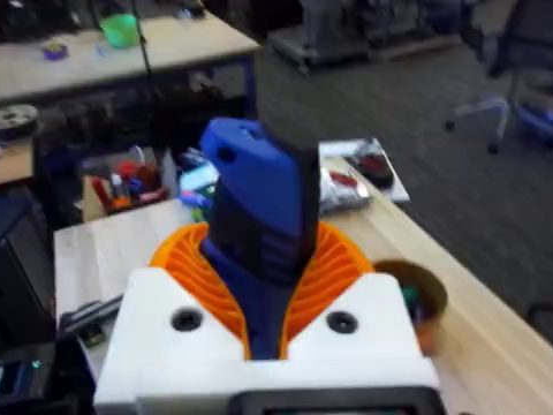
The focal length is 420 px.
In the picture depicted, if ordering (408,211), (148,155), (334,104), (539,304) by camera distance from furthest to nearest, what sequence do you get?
(334,104)
(408,211)
(539,304)
(148,155)

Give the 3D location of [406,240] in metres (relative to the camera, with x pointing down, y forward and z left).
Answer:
(0.070, 0.913, -0.273)

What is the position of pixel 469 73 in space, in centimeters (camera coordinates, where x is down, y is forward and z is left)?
(-118.5, 379.7, -169.2)

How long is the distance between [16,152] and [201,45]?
1270 millimetres

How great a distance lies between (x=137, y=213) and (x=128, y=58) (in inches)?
62.06

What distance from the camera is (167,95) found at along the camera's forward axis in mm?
2625

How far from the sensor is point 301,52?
153.12 inches

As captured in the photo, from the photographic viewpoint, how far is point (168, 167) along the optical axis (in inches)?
50.05

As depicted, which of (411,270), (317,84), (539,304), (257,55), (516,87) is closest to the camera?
(411,270)

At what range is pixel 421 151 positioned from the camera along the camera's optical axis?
2828mm

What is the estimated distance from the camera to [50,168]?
2641 millimetres

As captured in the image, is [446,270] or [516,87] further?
[516,87]

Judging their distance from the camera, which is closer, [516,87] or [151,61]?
[151,61]

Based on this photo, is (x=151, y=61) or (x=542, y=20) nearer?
(x=151, y=61)

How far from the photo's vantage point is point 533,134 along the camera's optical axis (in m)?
2.961

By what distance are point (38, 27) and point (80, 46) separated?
0.333 meters

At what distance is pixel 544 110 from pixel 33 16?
3222mm

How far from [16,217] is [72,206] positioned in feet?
5.152

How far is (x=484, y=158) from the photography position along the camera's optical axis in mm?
2750

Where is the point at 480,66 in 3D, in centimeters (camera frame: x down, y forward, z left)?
(-127.9, 390.4, -184.2)

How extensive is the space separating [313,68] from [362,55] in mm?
547

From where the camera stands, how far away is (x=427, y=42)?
14.042ft

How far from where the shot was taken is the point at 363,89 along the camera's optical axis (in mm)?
3597
